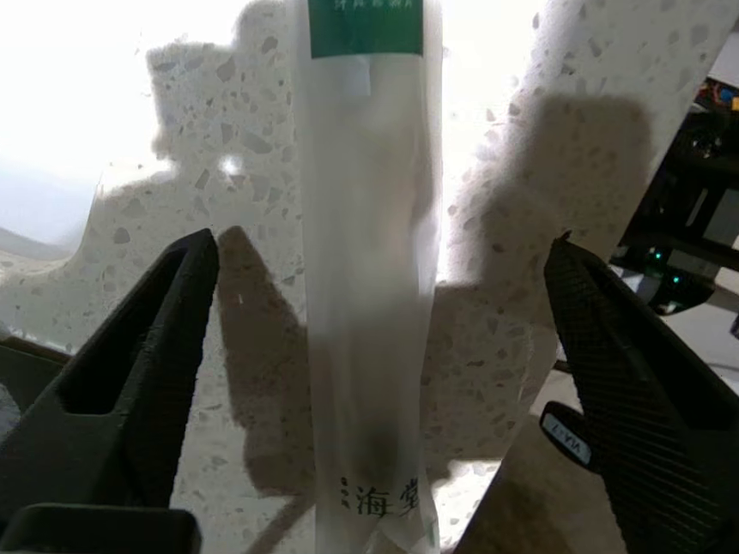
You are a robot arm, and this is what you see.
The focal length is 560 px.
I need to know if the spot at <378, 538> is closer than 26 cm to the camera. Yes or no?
Yes.

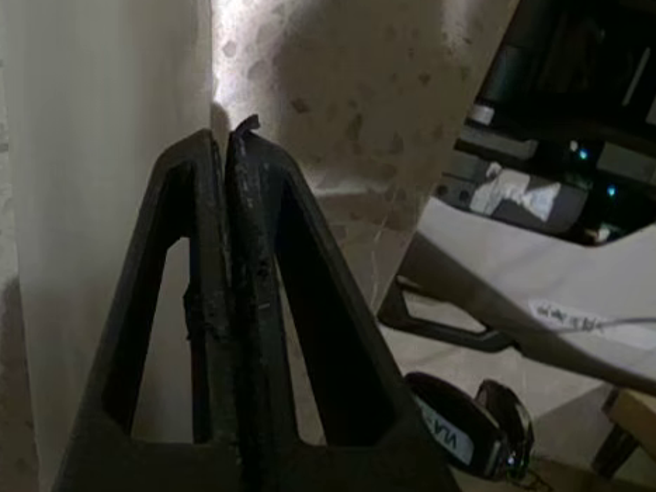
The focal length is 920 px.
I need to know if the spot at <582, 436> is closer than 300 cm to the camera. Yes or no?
Yes.

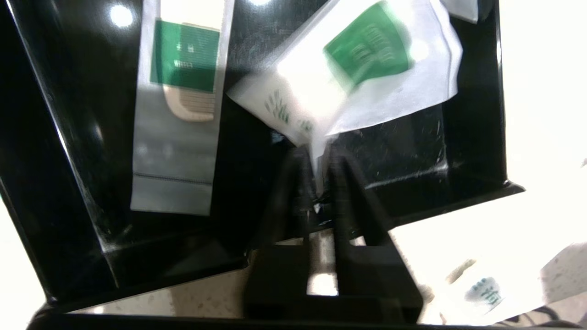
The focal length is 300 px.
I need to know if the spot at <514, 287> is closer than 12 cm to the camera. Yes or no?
No.

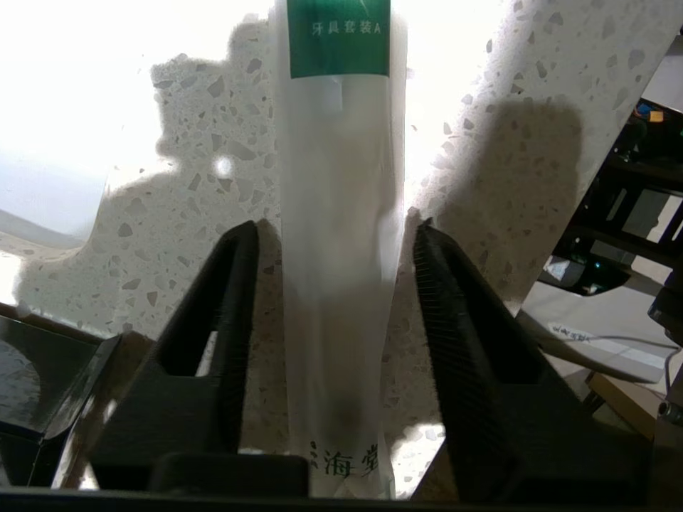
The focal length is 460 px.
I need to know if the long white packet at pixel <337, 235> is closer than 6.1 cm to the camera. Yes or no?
No.

